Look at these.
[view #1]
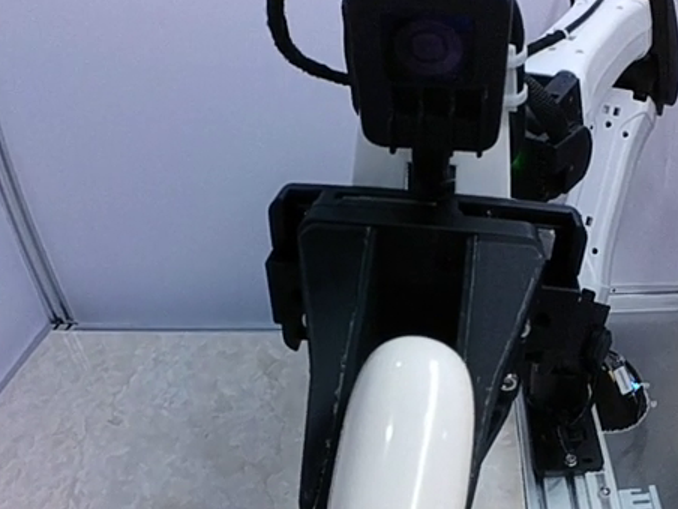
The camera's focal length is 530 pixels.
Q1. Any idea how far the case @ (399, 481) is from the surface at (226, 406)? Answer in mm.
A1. ~550 mm

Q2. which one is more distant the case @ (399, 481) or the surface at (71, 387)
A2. the surface at (71, 387)

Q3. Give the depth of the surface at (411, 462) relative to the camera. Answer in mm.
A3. ~79 mm

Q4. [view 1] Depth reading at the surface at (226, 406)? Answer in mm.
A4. ~591 mm

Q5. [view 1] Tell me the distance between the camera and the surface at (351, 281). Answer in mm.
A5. ~134 mm

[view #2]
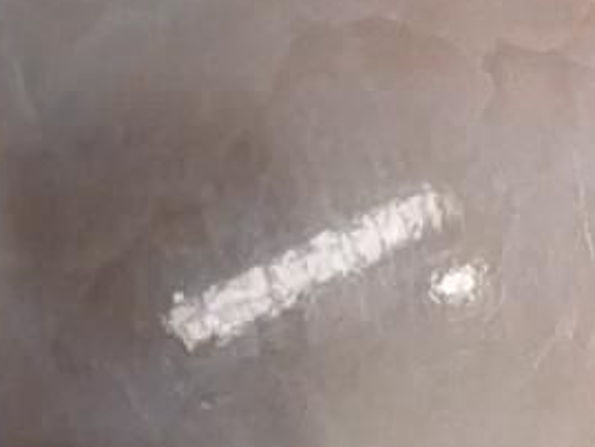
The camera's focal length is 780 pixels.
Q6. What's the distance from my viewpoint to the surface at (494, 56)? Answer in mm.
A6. ~116 mm

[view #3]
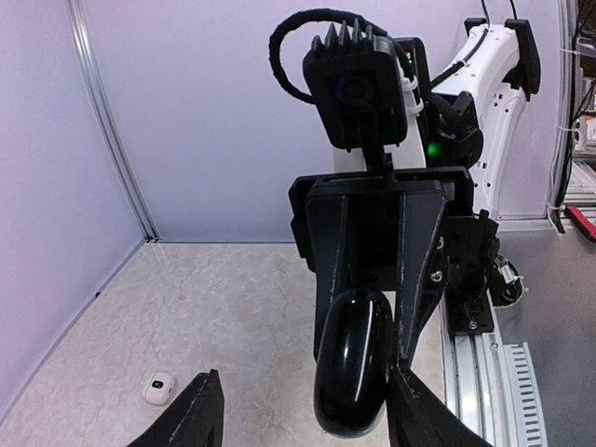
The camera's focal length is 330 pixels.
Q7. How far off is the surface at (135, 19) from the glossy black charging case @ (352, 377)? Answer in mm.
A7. ~785 mm

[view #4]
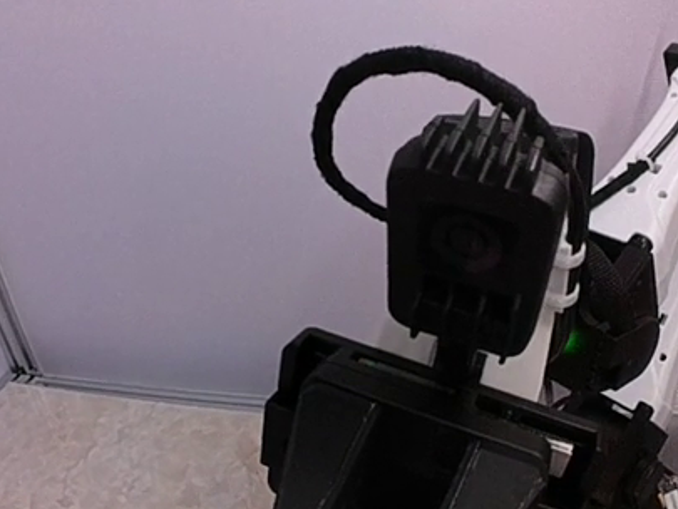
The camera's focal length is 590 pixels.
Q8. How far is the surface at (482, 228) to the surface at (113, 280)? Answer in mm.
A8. ~657 mm

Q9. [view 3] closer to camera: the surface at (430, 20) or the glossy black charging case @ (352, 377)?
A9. the glossy black charging case @ (352, 377)

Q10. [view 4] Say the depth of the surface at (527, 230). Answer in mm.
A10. ~135 mm

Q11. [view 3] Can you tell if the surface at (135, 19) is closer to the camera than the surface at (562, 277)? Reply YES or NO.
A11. NO

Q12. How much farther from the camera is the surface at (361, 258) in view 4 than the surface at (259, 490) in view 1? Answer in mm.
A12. 148 mm

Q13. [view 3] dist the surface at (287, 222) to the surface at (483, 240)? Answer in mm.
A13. ~467 mm

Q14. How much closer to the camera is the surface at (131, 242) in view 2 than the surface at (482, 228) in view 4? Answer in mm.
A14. 43 mm

